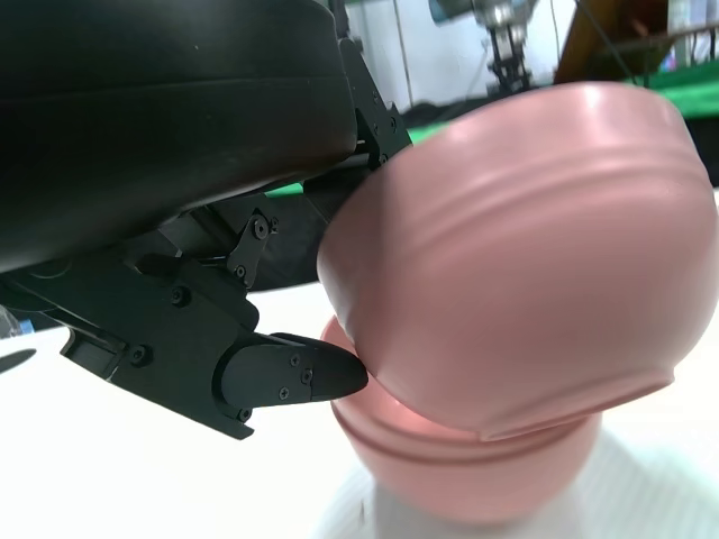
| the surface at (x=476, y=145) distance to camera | 9 cm |
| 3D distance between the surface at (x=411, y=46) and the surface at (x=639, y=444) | 185 cm |
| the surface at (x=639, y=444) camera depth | 21 cm |
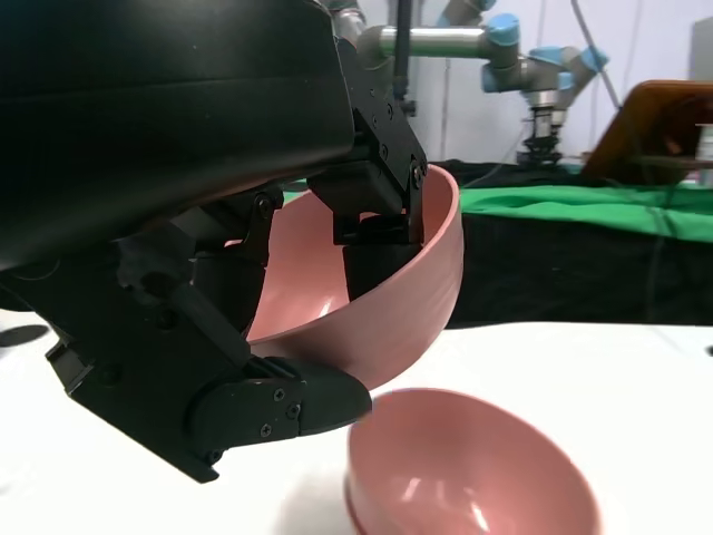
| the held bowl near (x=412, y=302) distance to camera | 13 cm |
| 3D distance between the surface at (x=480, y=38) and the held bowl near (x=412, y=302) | 111 cm |
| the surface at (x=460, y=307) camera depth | 81 cm |
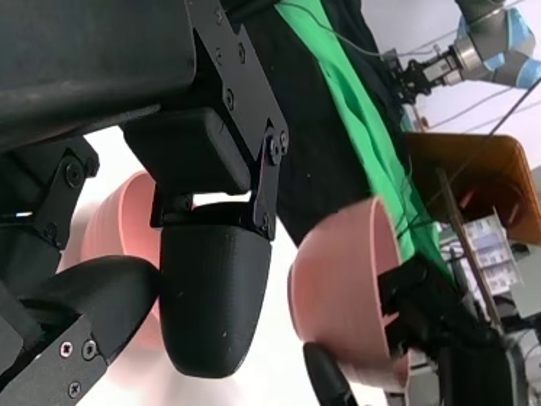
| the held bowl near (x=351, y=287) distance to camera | 31 cm |
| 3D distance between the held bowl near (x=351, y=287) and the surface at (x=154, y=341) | 14 cm |
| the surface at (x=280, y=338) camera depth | 60 cm |
